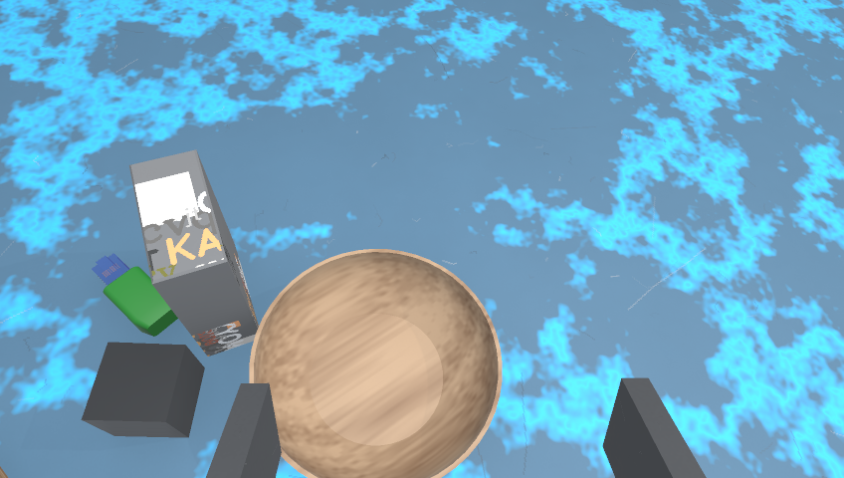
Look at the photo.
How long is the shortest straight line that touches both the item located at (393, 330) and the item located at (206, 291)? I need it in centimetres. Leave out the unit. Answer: 0.5
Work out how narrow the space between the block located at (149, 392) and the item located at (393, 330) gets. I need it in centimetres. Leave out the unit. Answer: 2.5
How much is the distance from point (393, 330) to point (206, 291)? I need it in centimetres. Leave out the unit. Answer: 9.0
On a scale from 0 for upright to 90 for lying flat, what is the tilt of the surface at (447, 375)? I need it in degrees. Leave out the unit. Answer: 59
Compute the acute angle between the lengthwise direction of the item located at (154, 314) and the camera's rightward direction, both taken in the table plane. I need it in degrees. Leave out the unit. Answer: 40
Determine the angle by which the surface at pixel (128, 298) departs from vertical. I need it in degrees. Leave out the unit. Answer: 90
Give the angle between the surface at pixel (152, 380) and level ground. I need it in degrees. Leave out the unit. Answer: 0
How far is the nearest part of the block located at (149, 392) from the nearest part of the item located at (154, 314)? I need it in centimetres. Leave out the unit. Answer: 1.3
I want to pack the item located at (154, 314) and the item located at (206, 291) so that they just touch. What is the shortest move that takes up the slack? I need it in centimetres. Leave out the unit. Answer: 0.7
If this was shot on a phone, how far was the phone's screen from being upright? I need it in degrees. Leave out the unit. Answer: 58
